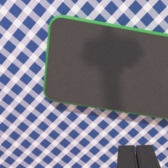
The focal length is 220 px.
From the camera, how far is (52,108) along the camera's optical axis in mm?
216

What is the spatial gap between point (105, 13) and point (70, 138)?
12.3 centimetres

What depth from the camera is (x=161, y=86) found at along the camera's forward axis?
0.191 metres

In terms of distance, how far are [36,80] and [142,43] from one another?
99 mm

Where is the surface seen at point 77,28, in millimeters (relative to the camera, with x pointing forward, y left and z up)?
(181, 5, 44)

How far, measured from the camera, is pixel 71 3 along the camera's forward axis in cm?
18.3

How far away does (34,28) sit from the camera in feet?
0.631

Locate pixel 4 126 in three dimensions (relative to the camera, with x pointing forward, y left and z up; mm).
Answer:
(227, 78, -42)

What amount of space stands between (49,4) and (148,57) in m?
0.092

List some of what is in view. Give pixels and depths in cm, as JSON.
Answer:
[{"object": "phone", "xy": [134, 70], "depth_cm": 18.8}]

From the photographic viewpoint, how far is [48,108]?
216mm

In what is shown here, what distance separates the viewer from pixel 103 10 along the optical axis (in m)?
0.182

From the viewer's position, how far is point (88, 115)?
0.707 feet

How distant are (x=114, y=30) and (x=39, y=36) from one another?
0.209 ft

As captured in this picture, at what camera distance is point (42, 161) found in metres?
0.238
